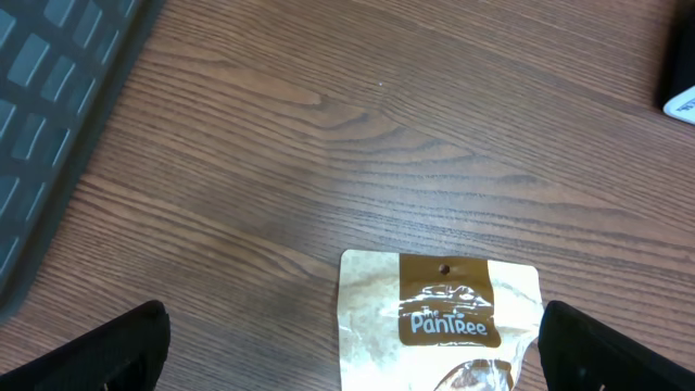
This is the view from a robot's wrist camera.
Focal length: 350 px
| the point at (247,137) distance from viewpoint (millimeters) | 276 |
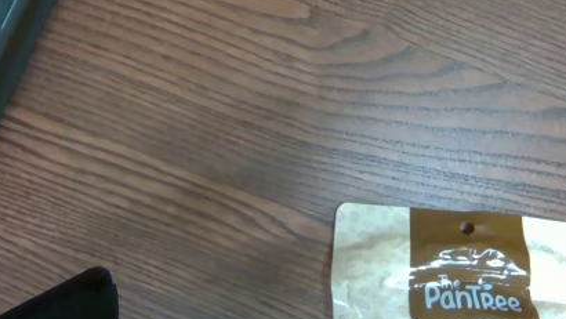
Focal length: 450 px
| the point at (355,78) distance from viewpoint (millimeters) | 274 |
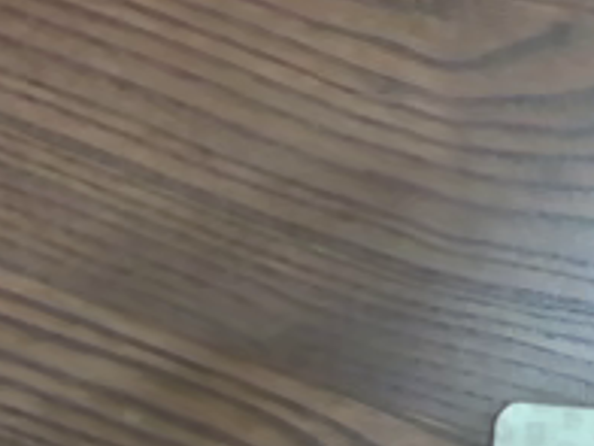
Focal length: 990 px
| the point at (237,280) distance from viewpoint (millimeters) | 280 |
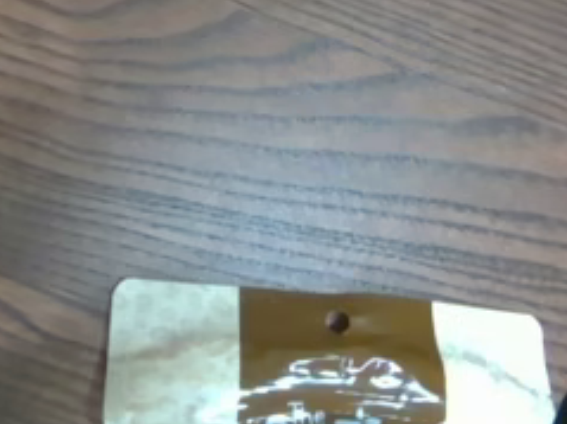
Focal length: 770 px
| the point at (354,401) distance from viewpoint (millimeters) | 263 |
